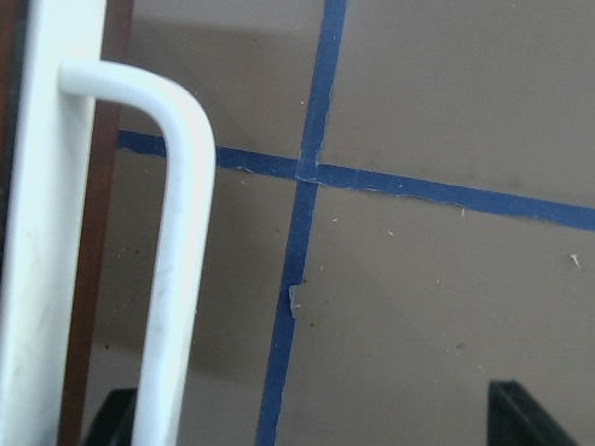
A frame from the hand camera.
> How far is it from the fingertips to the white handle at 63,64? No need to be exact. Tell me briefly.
11 centimeters in a straight line.
